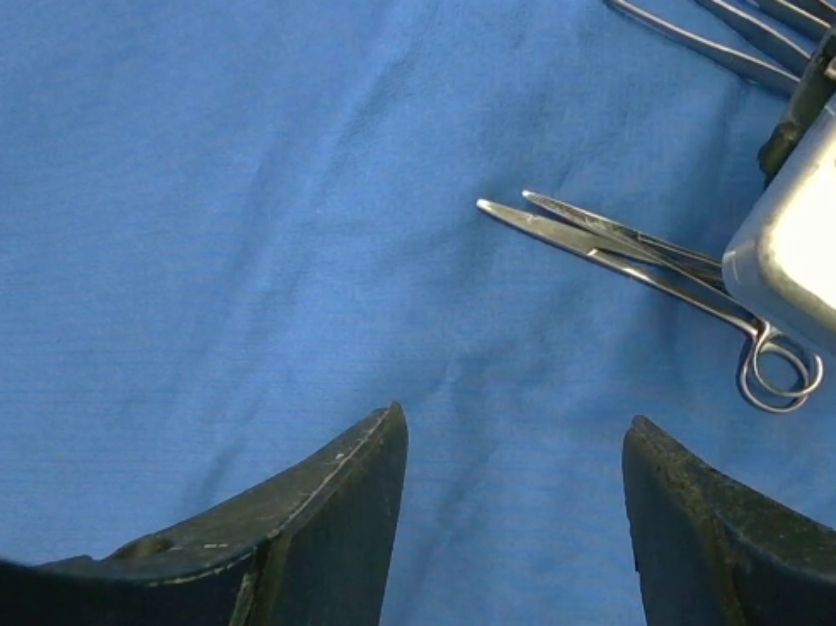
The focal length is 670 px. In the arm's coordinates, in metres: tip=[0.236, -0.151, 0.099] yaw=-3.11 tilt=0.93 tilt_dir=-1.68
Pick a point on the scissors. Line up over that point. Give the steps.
Scissors: pixel (586, 233)
Where the gripper would land: (470, 413)
Offset right in the picture ≈ 0.040 m
Offset up in the picture ≈ 0.063 m
Picture right, in the arm's axes = (cos(yaw), sin(yaw)) = (cos(-3.11), sin(-3.11)) = (-1.000, -0.032)
Picture up, in the arm's axes = (-sin(yaw), cos(yaw)) = (0.032, -1.000)
Move = offset right · picture right + offset up · picture up = 0.040 · (-1.000, -0.032) + 0.063 · (0.032, -1.000) = (-0.038, -0.064) m
New position = tip + move = (0.236, -0.151) + (-0.038, -0.064) = (0.198, -0.215) m
Length of the move = √((-0.038)² + (-0.064)²) = 0.074 m
Lined up before the move (within 0.02 m)? 0.074 ≥ 0.02, so no
